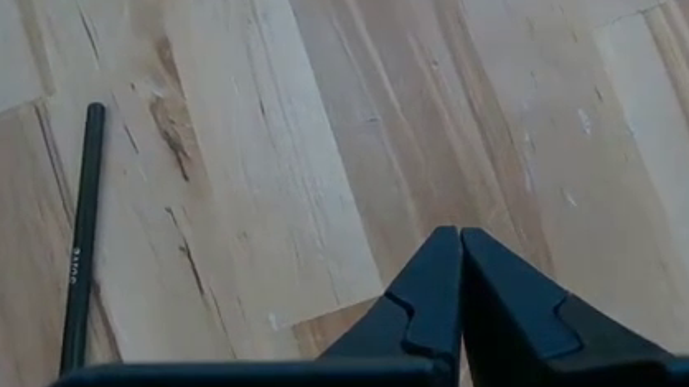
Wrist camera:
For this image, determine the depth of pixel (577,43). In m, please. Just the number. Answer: 0.157
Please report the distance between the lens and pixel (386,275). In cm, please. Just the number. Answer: 16.8
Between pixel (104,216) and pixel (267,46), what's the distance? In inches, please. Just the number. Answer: 3.1
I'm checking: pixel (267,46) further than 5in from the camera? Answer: yes
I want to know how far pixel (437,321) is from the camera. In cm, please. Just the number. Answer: 6.7
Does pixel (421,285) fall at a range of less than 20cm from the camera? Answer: yes
